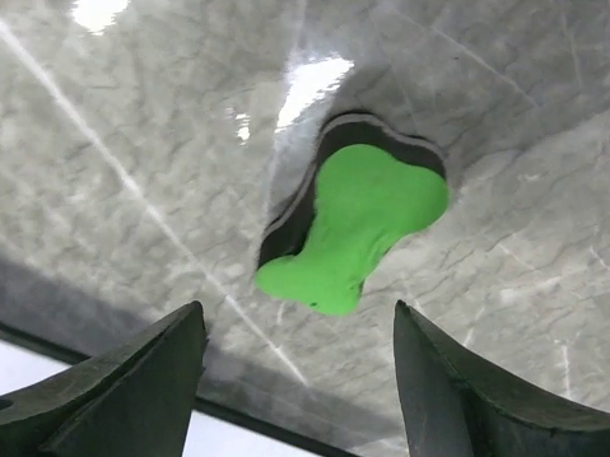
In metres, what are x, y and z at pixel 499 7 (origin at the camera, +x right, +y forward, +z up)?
(0.044, 0.114, 0.050)

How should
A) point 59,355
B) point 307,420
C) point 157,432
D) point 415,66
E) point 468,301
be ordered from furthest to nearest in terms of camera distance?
point 307,420 → point 59,355 → point 468,301 → point 415,66 → point 157,432

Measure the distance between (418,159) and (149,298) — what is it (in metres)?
0.142

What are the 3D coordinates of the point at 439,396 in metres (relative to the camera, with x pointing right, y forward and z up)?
(0.026, 0.093, -0.032)

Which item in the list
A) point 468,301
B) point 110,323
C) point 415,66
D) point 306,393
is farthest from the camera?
point 306,393

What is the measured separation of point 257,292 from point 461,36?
12.6 cm

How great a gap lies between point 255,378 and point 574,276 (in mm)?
165

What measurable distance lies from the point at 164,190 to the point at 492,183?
10.6 cm

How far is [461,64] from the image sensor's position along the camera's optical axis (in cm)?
12.5

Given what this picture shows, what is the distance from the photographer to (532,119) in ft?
0.436

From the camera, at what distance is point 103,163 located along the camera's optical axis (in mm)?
167

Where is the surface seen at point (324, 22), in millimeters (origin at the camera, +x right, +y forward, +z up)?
(5, 123, 50)

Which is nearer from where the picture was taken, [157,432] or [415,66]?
[157,432]

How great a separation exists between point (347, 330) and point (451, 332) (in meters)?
0.045

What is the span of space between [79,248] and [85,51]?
91 mm

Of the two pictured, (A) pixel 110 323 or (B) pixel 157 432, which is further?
(A) pixel 110 323

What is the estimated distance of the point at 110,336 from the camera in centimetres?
25.3

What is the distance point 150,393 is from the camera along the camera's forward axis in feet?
0.331

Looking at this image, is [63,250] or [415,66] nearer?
[415,66]

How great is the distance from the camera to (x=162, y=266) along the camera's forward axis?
0.669ft

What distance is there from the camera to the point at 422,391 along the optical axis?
0.108 m

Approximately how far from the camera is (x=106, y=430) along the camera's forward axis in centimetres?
7.9

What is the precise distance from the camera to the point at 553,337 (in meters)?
0.201
